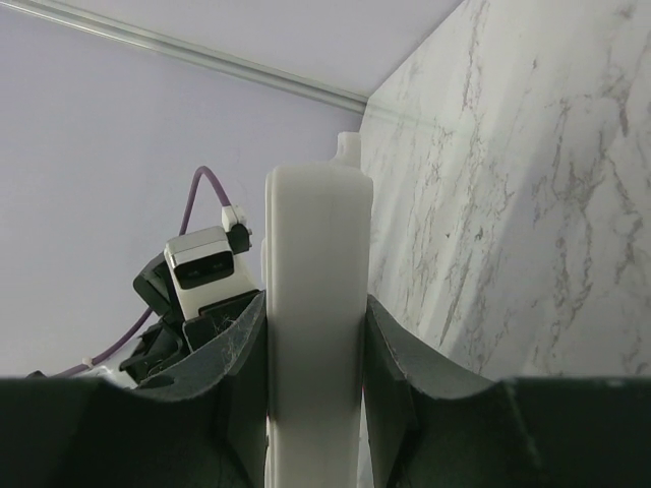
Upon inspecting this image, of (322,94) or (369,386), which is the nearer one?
(369,386)

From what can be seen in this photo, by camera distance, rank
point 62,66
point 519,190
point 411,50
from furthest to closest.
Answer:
point 62,66
point 411,50
point 519,190

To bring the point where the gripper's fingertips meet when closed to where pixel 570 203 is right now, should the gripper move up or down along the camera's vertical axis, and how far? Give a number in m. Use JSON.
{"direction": "up", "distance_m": 0.035}

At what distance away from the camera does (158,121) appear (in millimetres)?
769

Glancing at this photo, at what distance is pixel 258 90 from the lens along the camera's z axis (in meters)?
0.772

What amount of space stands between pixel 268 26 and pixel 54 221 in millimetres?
586

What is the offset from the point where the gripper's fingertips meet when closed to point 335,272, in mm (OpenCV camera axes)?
(5, -13, -32)

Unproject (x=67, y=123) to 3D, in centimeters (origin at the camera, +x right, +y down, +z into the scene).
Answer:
(-49.3, -23.4, 75.8)

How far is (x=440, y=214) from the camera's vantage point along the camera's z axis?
25.3 centimetres

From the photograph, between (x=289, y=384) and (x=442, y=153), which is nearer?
(x=289, y=384)

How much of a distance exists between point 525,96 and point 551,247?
0.086 m

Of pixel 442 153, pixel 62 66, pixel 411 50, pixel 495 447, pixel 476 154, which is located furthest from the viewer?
pixel 62 66

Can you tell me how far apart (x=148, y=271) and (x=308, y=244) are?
28.6 centimetres

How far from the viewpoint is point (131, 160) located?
0.779 m

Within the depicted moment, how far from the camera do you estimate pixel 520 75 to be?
7.74 inches

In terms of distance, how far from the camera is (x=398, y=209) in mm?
351

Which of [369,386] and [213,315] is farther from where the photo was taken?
[213,315]

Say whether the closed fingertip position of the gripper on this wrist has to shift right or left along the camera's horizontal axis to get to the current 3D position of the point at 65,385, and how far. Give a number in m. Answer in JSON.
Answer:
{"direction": "left", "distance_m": 0.020}

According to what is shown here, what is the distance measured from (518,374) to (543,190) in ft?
0.234

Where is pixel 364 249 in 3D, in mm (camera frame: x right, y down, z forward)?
(12, 1, 118)

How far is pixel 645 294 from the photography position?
0.103 metres

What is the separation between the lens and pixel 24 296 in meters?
0.807

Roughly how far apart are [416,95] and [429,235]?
7.71 inches

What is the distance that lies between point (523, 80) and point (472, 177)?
0.175 feet

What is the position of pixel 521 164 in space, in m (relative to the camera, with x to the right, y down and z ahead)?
(0.088, -0.036, 0.176)

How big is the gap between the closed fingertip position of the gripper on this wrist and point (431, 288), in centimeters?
11.1

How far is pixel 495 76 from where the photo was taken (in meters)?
0.224
